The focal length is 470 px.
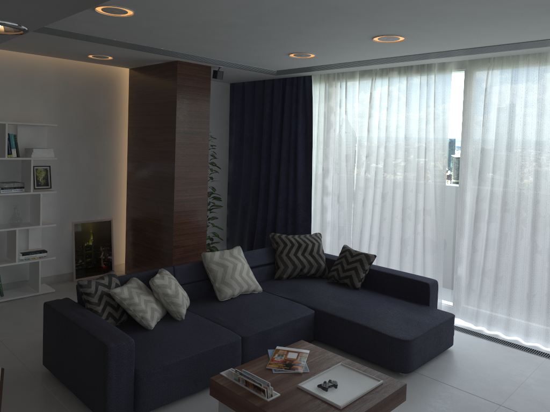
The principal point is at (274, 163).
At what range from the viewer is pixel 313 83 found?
5.93m

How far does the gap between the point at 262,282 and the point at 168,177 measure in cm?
157

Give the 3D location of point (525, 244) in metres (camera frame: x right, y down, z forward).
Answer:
(2.25, 0.72, 4.25)

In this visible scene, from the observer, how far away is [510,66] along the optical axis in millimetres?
4325

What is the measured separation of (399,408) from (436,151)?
2587 mm

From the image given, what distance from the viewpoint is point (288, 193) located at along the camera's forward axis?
6173mm

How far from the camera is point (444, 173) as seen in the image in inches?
188

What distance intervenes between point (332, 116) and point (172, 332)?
11.0ft

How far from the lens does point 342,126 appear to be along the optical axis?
5652 mm

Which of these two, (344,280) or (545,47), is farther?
(344,280)

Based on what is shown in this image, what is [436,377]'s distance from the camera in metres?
3.51

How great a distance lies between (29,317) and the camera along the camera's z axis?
4413mm

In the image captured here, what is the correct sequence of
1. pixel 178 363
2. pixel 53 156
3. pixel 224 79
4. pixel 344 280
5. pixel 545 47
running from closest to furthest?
1. pixel 178 363
2. pixel 545 47
3. pixel 344 280
4. pixel 53 156
5. pixel 224 79

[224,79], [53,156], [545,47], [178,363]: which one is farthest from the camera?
[224,79]

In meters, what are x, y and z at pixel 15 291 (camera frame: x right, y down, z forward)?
(-2.76, 1.36, 5.06)

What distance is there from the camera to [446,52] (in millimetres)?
4157

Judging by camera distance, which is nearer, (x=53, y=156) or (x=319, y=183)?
(x=53, y=156)

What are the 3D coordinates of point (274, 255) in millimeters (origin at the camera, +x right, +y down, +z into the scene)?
(-8, 962, 4959)

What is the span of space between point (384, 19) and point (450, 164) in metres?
2.22

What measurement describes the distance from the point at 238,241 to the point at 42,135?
2994mm

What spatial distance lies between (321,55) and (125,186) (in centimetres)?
306

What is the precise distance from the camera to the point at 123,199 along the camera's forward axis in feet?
19.7

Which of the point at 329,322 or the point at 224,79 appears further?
the point at 224,79
